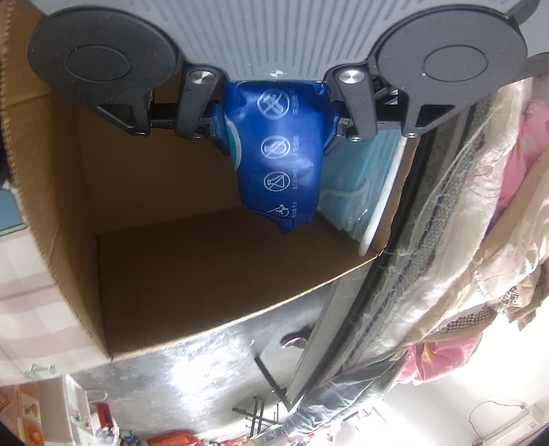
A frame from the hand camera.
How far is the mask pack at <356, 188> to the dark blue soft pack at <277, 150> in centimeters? 8.8 cm or so.
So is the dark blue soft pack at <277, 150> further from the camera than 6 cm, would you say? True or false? True
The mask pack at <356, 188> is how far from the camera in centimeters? Maybe 18.1 cm.
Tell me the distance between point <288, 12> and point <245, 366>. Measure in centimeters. About 149.1 cm, straight-line.
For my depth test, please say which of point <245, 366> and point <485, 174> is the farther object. Point <245, 366> is deeper.
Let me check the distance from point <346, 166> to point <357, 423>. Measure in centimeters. Around 308.9 cm, point to point.
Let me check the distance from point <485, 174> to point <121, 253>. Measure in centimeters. About 46.9 cm, straight-line.
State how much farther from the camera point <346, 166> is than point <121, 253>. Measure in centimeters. Just about 2.9 cm.
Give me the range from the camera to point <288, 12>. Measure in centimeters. It's roughly 3.7 cm from the lens.
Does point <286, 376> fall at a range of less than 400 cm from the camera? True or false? True
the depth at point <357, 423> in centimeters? Close to 199.5 cm.
